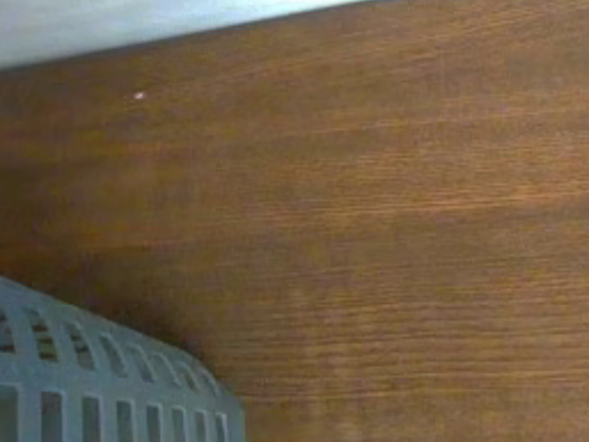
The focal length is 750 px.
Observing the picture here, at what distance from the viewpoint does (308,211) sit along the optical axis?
479 millimetres

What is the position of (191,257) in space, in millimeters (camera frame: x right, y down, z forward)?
(-65, 25, 508)

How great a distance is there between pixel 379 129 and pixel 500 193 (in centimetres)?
9.1

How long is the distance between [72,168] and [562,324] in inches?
14.27

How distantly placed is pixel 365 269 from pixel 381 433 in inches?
3.89

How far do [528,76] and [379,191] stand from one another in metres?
0.114

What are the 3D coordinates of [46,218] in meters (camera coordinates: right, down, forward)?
(-0.170, 0.000, 0.569)

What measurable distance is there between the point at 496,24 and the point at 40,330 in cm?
31.3

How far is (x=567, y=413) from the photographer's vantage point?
14.86 inches

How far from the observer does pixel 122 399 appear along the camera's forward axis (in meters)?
0.343

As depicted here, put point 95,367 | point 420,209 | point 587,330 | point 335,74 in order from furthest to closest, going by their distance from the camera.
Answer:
1. point 335,74
2. point 420,209
3. point 587,330
4. point 95,367

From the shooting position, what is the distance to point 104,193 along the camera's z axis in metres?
0.553

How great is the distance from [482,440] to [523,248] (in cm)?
11.2

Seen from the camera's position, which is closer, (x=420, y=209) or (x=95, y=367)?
(x=95, y=367)

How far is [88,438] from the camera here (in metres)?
0.316

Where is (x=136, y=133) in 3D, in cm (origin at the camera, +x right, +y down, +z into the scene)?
(-10.6, -5.9, 55.5)

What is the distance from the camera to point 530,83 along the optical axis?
1.435 ft

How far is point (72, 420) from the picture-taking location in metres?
0.308

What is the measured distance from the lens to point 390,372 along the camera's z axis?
428 millimetres

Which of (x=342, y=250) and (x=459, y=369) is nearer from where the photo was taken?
(x=459, y=369)

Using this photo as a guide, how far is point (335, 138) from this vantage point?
1.590ft

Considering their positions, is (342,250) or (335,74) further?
(335,74)

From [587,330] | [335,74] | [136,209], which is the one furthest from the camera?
[136,209]
